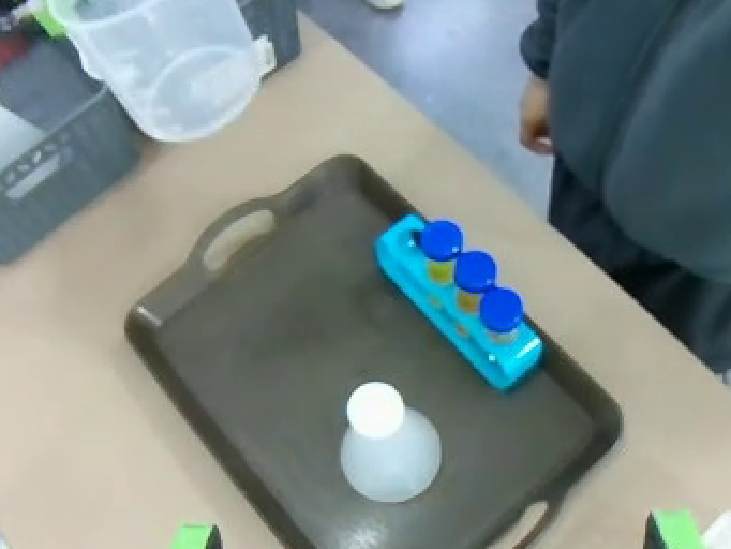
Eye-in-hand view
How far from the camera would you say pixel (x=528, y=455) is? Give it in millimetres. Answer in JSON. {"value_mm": 640}
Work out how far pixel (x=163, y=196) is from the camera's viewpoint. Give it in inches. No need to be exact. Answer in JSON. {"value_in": 32}
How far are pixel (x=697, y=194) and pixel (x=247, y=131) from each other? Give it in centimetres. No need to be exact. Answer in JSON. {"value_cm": 47}
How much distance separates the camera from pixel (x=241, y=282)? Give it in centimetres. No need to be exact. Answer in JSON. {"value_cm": 75}
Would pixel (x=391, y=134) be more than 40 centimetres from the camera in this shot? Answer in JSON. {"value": true}
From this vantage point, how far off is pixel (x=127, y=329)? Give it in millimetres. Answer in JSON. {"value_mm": 707}
